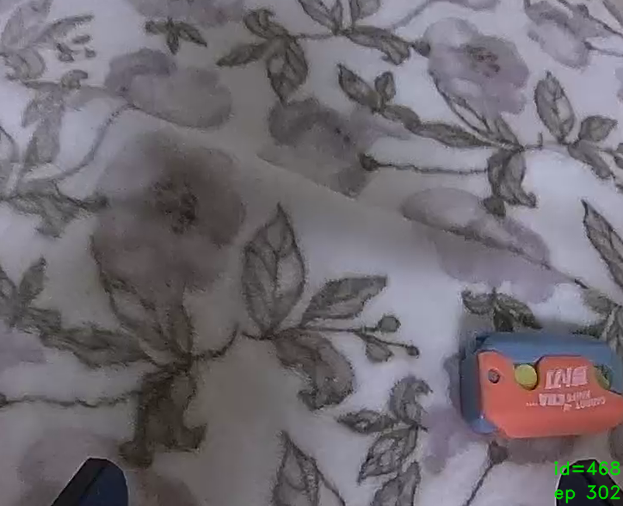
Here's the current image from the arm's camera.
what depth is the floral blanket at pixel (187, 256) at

Approx. 205 mm.

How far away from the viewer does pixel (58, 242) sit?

Approx. 201 mm.

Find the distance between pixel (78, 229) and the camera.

Approx. 204 mm.

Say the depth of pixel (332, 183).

Approx. 228 mm.

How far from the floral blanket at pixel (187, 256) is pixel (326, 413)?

Approx. 81 mm.

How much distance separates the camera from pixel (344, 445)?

Approx. 183 mm.

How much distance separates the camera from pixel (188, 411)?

Approx. 181 mm.

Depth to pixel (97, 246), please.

Approx. 202 mm.

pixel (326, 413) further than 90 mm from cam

Yep.

